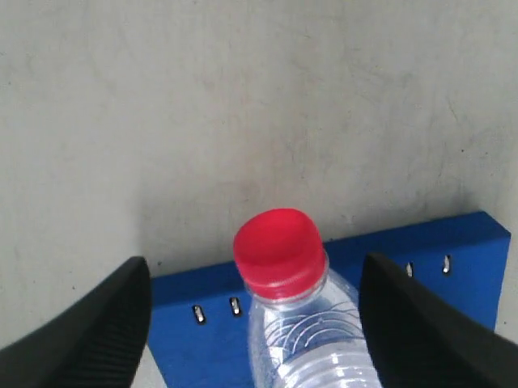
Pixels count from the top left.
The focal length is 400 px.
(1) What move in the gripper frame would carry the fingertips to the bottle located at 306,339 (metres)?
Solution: 0.020 right, 0.042 down, 0.022 forward
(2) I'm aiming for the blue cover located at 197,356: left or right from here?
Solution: left
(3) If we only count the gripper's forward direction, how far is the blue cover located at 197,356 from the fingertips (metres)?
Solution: 0.068
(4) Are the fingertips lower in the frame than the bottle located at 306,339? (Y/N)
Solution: N.
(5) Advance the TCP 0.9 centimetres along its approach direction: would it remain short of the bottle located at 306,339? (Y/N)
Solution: Y.
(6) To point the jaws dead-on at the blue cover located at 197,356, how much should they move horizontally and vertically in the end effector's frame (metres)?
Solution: 0.031 left, 0.094 down
